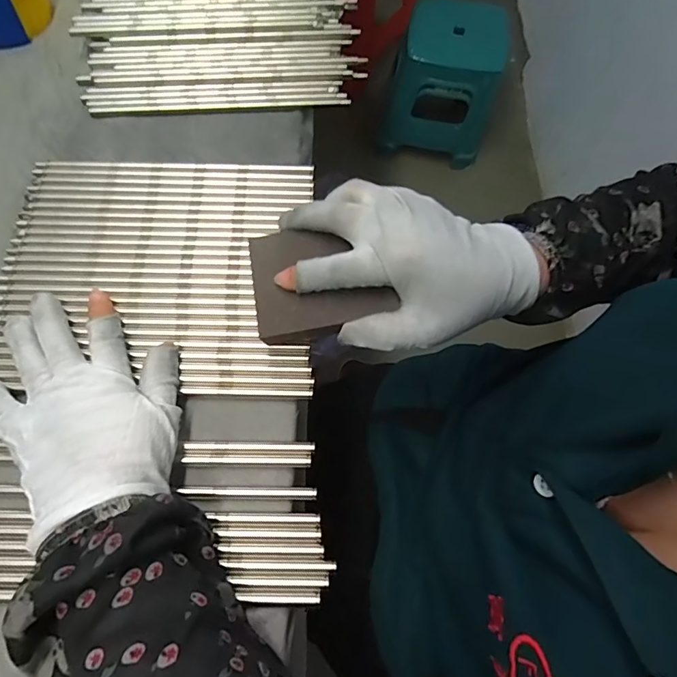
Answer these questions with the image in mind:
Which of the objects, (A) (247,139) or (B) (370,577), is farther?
(B) (370,577)

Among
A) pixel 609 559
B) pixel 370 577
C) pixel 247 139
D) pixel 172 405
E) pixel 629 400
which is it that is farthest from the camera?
pixel 370 577

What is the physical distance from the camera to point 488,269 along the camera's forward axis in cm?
26.3

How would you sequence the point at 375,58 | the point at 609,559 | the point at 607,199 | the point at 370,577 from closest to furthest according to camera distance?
1. the point at 609,559
2. the point at 607,199
3. the point at 370,577
4. the point at 375,58

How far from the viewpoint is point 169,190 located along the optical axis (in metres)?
0.34

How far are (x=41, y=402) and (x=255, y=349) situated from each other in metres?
0.13

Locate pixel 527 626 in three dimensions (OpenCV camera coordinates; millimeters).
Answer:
(79, 122, 217)

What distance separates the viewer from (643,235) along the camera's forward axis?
30.1 cm

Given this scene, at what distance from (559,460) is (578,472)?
11mm

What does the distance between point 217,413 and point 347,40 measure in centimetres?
35.2

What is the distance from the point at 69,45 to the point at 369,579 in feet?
1.89

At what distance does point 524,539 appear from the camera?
0.764 ft

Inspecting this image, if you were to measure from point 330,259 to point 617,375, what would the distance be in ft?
0.50

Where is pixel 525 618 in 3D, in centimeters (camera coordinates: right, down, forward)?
(7.9, 12.0, 21.9)

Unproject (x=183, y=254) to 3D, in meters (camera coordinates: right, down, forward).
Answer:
(-0.116, -0.063, 0.323)

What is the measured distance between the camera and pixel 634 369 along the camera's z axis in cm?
23.1

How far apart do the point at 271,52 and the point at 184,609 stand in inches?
16.55

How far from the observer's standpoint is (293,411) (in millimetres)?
299

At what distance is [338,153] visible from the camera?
1.31m

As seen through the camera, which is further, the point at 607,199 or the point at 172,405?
the point at 607,199

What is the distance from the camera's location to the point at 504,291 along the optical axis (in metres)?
0.27

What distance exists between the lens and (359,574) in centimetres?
44.9

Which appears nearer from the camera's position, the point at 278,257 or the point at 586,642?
the point at 586,642
